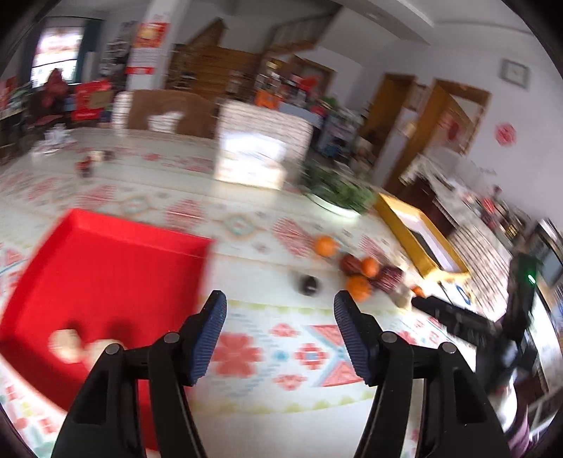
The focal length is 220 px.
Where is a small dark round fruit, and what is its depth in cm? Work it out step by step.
Location: (350, 266)
Edge pixels: (339, 264), (361, 264)
Size in pixels = 361 - 339 = 22 px
Physical size ≈ 3.5 cm
Depth = focal length × physical size / size in pixels = 220 × 3.5 / 22 = 35.0 cm
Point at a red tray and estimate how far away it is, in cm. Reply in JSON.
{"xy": [104, 277], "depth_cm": 18.8}
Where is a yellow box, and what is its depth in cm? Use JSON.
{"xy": [386, 204], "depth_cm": 56.9}
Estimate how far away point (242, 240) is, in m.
0.32
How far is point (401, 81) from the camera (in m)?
2.50
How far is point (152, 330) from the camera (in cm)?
17.3
